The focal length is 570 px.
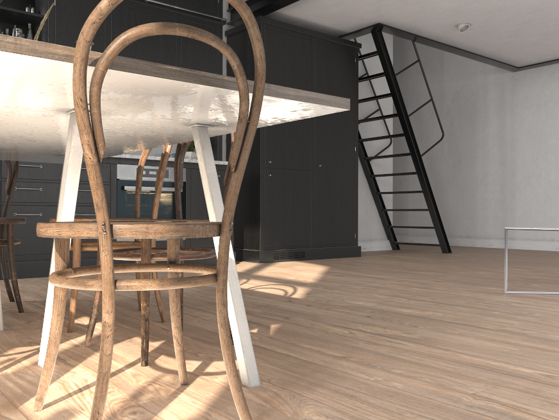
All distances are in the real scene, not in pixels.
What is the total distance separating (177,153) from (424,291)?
73.9 inches

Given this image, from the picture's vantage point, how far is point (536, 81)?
299 inches

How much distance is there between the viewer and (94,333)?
7.36 ft

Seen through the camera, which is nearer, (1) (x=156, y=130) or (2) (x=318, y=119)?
(1) (x=156, y=130)

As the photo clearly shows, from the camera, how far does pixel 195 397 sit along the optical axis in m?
1.46

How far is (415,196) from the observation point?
30.0 feet

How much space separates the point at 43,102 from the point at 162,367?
0.85 m

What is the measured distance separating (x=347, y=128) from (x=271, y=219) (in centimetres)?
144

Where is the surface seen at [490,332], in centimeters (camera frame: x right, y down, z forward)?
(84, 49, 227)

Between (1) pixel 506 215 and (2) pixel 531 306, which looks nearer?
(2) pixel 531 306

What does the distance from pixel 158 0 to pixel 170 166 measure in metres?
1.48

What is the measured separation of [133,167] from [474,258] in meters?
3.69

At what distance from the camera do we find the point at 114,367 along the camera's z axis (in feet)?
5.74

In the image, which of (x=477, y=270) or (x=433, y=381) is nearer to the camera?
(x=433, y=381)

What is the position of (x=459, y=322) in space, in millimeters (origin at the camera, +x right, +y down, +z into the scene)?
(785, 491, 2467)

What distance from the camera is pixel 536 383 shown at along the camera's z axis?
5.19 feet

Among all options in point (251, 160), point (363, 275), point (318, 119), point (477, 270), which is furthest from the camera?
point (318, 119)

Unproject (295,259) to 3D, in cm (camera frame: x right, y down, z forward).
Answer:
(16, 50, 570)

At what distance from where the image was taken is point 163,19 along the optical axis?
5.07 meters

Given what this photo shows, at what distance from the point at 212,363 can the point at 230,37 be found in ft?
15.4

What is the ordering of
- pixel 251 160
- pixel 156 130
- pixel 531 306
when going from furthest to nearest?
pixel 251 160
pixel 531 306
pixel 156 130

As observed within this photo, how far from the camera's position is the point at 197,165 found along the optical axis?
5.05m

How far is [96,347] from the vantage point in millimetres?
2019
